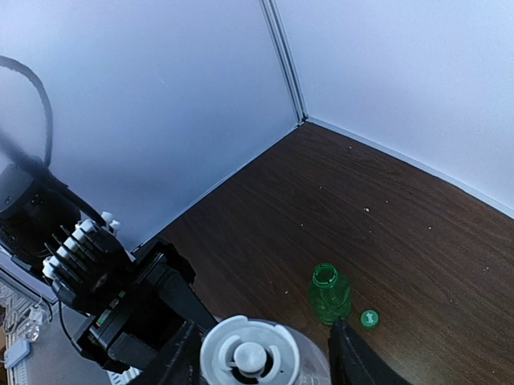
Prompt: From this vantage point, how far off is the white cap at pixel (255, 350)?
A: 72 millimetres
B: 34 millimetres
C: 151 millimetres
D: 319 millimetres
Response: A

Prompt: From this vantage point, how far off is the green bottle at pixel (329, 288)?
A: 315 millimetres
B: 157 millimetres
Response: A

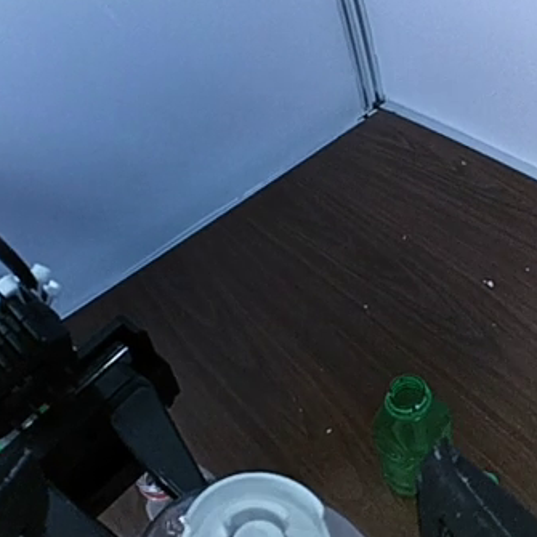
Prompt: From this vantage point, how far off is the white cap at pixel (254, 526)?
A: 88 millimetres
B: 188 millimetres
Response: A

Prompt: From this vantage point, how far off is the green bottle at pixel (414, 420)?
A: 326 millimetres
B: 219 millimetres
Response: A

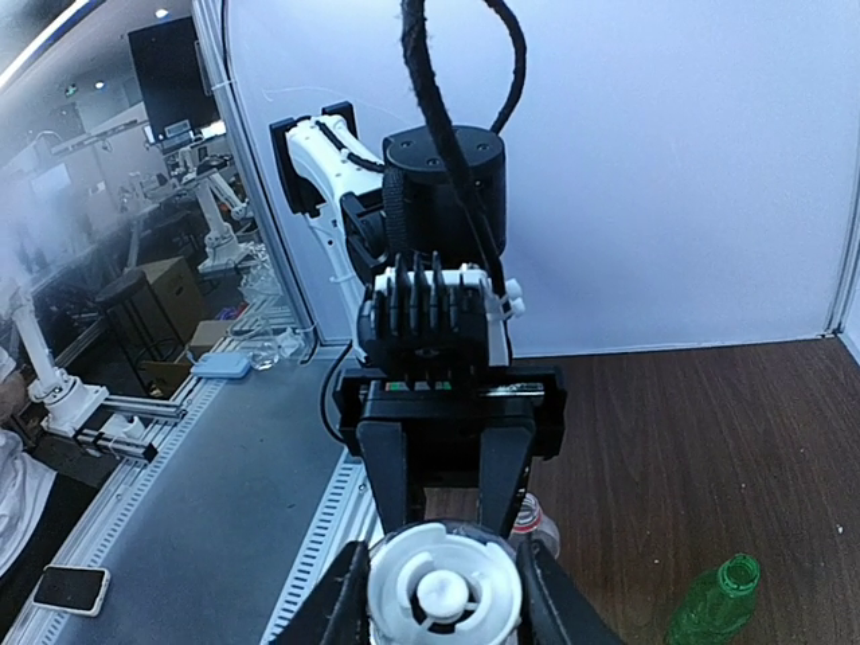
Prompt: From this vantage point, how far off is the green bottle at pixel (718, 608)?
A: 511 millimetres
B: 248 millimetres
Response: B

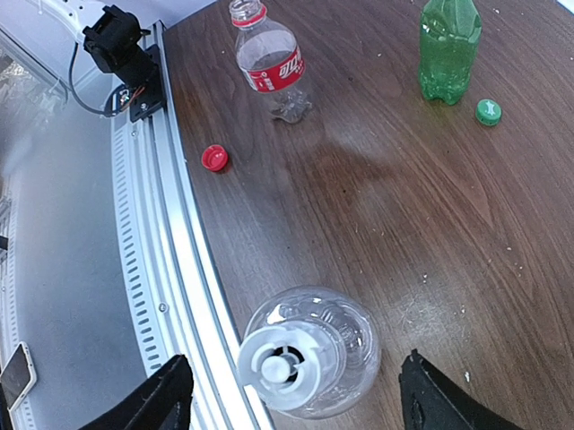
Prompt: From this vantage point, how far off is the red cap at pixel (213, 159)?
A: 355 millimetres
B: 507 millimetres
Response: A

